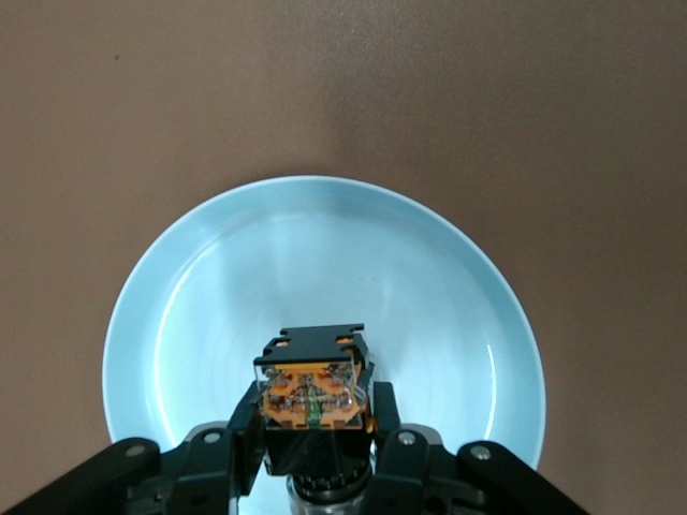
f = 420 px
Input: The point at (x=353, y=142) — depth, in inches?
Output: 7.0
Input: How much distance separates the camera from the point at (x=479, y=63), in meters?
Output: 0.168
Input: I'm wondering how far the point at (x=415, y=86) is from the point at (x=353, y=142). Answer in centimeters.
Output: 3.4
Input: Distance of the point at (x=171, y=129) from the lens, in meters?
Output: 0.187
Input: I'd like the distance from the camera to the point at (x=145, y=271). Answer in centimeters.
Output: 17.6
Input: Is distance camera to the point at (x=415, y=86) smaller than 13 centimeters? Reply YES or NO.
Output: NO
